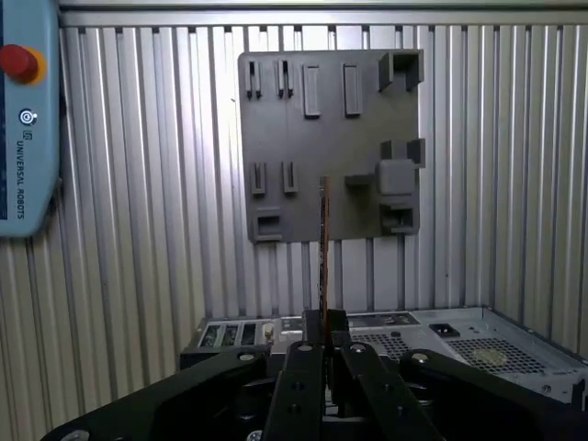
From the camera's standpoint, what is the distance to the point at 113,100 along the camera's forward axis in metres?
0.403

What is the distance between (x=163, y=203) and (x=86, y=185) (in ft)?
0.289

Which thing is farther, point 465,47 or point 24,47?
point 465,47

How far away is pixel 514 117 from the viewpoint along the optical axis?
0.439 meters

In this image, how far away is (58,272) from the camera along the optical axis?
1.368 feet

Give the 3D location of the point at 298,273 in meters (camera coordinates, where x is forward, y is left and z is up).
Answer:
(0.438, -0.004, -0.059)

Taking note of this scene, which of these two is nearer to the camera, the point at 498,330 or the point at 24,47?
the point at 24,47

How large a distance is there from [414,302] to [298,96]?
0.939 feet

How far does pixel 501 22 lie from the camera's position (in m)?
0.427

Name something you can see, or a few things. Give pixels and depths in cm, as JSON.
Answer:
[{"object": "pale blue teach pendant", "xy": [28, 119], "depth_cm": 36.0}]

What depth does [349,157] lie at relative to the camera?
42.2cm

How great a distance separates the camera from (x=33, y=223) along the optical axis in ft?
1.226

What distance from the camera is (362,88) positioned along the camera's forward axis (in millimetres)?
415

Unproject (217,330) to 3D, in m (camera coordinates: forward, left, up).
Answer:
(0.403, 0.086, -0.118)

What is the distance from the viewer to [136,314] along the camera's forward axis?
0.427 metres

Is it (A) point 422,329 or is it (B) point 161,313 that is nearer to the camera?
(A) point 422,329

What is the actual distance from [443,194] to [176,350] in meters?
0.374

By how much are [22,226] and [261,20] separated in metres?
0.339
